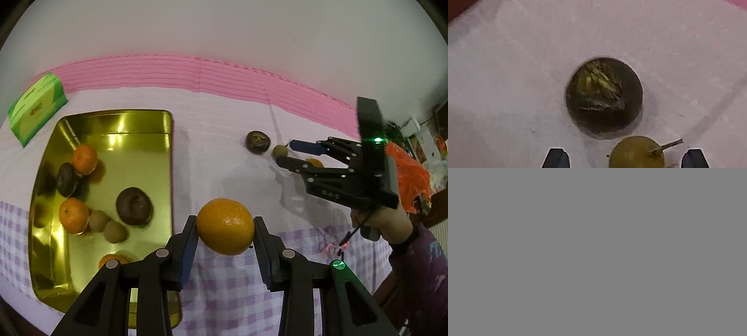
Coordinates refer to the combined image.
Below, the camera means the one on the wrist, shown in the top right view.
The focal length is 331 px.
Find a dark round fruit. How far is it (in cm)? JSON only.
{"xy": [604, 102], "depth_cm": 14.5}
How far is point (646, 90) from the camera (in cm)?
17.0
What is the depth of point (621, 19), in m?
0.201
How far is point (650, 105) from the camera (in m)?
0.165
